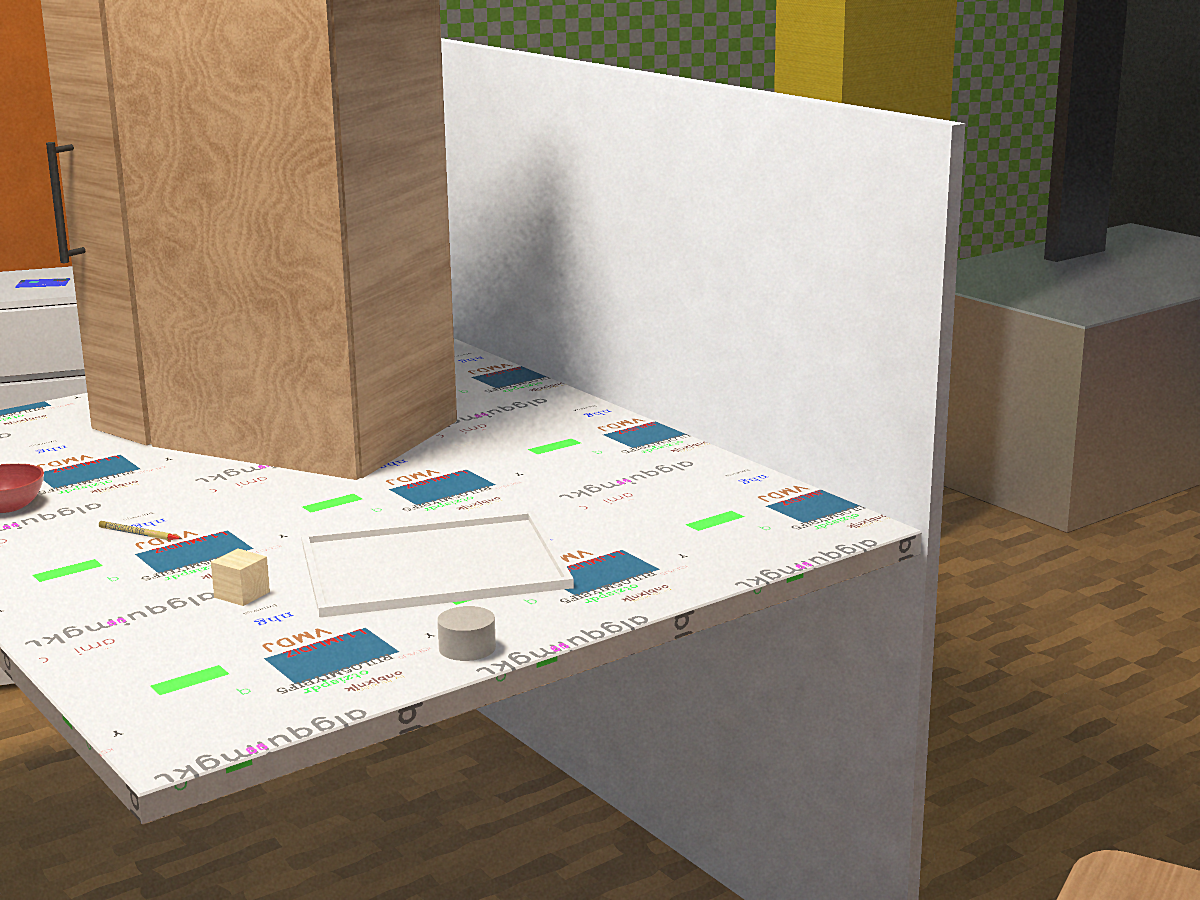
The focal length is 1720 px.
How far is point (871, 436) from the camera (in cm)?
197.3
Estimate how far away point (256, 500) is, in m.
2.051
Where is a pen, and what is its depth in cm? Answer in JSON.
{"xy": [138, 530], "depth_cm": 195.0}
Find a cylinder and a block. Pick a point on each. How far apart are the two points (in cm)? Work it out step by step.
Cylinder: pixel (466, 633), depth ~ 163.8 cm
Block: pixel (240, 577), depth ~ 176.0 cm
Gap across the image ~ 24.5 cm
Depth gap = 176.0 - 163.8 = 12.2 cm
Distance = sqrt(gap across the image**2 + depth gap**2) = sqrt(24.5**2 + 12.2**2) = 27.4 cm
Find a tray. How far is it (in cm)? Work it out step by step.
Pixel: (432, 563)
Opposite edges: (310, 576), (555, 548)
Span in the image = sqrt((555 - 310)**2 + (576 - 548)**2) = 247 px
Real span ~ 26.7 cm
Distance from the camera = focal length * real span / span in the image = 1720 * 26.7 / 247 = 185.9 cm
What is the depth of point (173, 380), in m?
2.185
